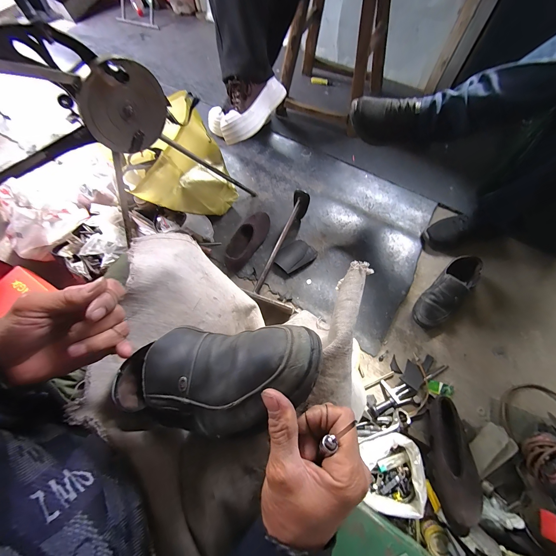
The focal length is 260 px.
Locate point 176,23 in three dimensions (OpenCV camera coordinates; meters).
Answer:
(-0.478, -1.193, 1.238)

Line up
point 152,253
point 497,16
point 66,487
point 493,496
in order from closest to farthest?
point 66,487, point 152,253, point 493,496, point 497,16

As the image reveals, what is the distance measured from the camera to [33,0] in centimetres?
36.1

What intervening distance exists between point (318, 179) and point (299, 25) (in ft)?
1.49

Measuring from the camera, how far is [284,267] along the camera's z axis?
81.5 centimetres

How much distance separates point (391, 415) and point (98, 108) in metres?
0.91

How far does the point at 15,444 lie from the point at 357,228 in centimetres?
86.9

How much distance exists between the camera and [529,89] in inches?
20.60

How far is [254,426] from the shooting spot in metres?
0.23

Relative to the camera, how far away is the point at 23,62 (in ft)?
1.27

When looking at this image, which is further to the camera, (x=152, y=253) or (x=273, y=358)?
(x=152, y=253)

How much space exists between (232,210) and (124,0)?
4.232 ft

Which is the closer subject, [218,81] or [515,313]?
[515,313]

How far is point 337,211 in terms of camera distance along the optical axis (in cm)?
89.8

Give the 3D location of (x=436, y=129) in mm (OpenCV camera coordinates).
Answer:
(397, -372, 662)

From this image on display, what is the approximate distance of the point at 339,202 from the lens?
3.005ft

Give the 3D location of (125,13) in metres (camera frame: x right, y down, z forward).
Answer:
(-0.730, -1.268, 1.265)

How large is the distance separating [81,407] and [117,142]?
1.568ft

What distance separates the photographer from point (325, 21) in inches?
42.74

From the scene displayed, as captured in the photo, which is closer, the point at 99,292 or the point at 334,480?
the point at 334,480

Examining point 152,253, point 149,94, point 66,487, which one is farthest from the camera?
point 149,94

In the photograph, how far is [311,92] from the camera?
1.14 meters

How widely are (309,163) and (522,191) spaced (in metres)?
0.62
